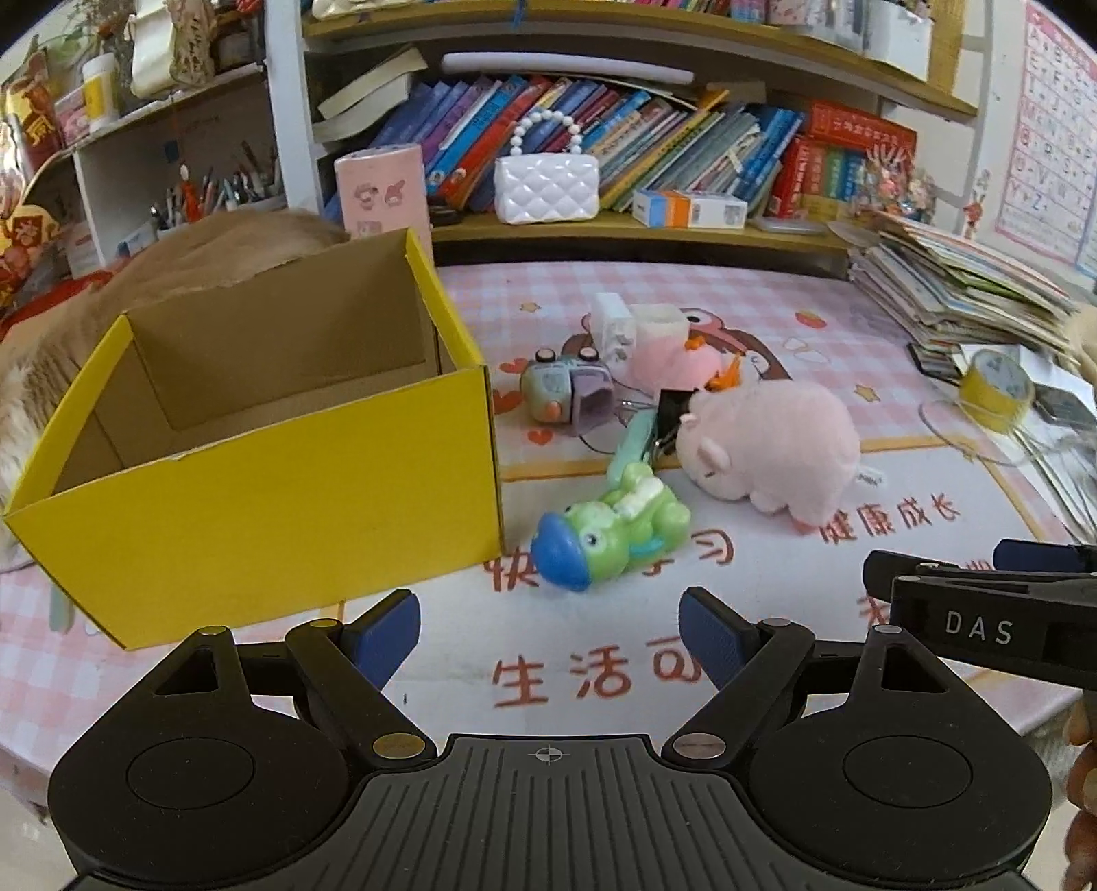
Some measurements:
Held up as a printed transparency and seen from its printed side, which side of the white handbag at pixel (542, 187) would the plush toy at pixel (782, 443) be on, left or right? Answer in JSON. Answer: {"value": "right"}
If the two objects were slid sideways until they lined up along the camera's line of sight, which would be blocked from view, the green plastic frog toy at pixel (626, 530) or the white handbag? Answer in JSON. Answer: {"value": "the white handbag"}
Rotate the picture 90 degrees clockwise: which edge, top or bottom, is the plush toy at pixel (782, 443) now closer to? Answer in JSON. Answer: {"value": "bottom"}
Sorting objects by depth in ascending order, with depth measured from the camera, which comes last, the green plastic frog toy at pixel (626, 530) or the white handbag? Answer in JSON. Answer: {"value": "the white handbag"}
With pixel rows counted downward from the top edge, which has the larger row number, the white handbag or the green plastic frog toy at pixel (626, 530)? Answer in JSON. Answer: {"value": "the green plastic frog toy"}
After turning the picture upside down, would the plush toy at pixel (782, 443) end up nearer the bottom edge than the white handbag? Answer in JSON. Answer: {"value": "no"}
